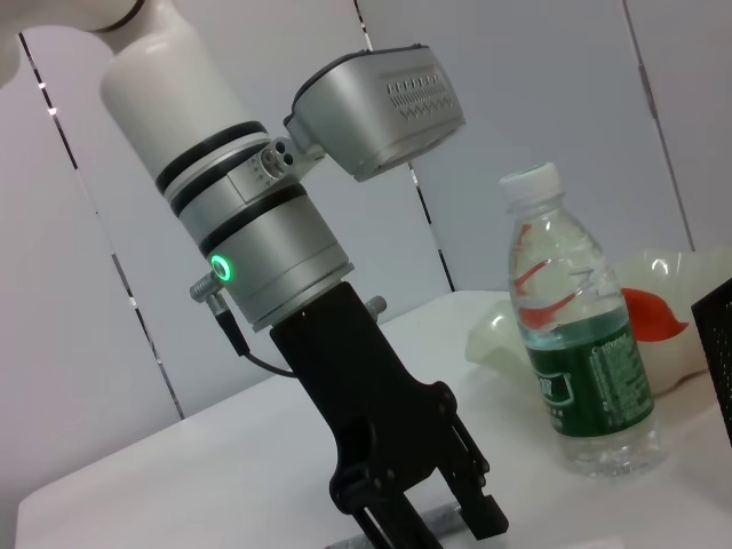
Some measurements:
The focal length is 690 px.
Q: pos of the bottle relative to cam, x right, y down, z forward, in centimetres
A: (10.7, 2.3, 37.2)
